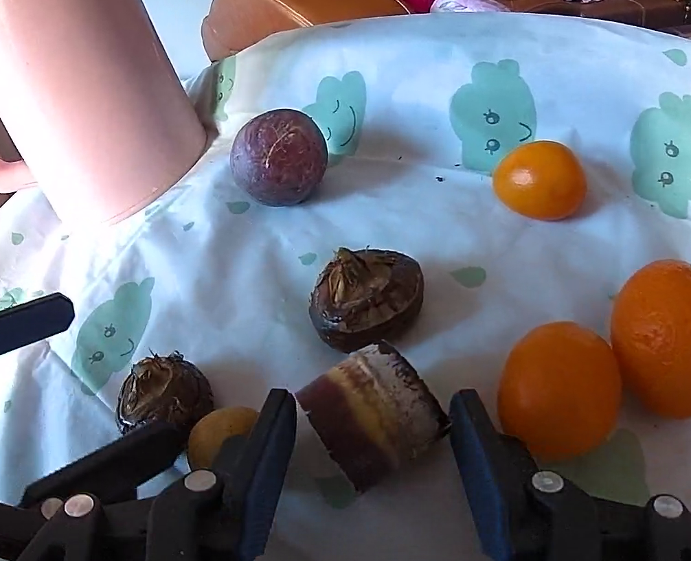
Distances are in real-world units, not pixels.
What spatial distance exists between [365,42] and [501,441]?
8.96 inches

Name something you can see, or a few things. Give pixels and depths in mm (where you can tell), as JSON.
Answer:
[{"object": "striped cut chunk", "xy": [372, 417], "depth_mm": 97}, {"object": "small yellow fruit", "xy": [221, 430]}, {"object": "purple round fruit", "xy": [279, 157], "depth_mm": 186}]

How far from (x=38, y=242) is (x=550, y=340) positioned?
1.189 ft

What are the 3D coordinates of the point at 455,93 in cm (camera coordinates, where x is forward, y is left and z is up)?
(19.7, -5.5, 9.6)

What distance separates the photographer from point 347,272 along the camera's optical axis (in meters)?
0.141

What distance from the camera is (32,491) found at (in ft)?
0.249

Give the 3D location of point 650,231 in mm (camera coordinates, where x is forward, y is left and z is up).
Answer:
(144, -129, 22)

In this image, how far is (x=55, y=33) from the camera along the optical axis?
0.174 metres

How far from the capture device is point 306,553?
0.103 m

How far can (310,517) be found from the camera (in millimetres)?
111

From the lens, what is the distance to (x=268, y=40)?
0.884 ft

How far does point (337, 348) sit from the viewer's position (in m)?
0.145

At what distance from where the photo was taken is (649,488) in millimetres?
88

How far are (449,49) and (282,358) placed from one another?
17.4cm

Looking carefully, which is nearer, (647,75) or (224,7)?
(647,75)

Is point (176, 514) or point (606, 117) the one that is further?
point (606, 117)

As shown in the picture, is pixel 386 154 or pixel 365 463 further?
pixel 386 154

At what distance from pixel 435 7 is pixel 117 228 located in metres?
1.186
